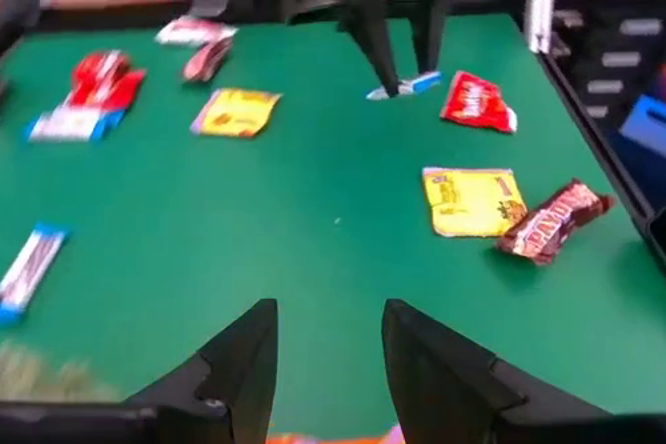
Looking at the picture, what's the actual width of the yellow candy seen at (474,195)? Use m. 0.075 meters
